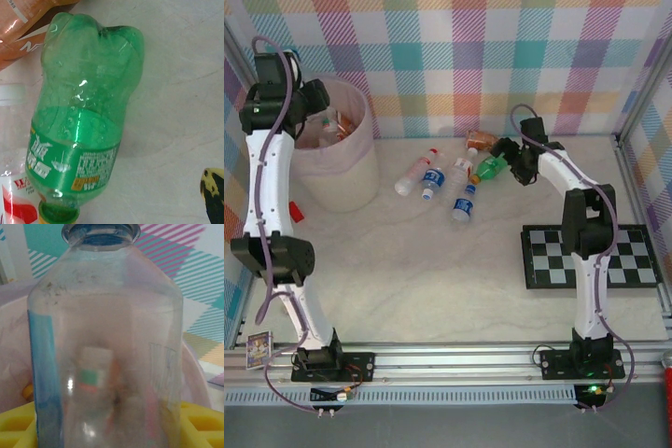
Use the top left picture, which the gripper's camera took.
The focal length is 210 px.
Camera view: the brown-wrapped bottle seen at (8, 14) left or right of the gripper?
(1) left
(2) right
1
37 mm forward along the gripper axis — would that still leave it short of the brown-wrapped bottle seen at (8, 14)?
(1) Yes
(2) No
1
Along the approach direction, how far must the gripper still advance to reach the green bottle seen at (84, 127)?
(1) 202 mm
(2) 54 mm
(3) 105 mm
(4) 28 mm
4
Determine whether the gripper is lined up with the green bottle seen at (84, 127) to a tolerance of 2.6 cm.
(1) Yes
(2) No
1
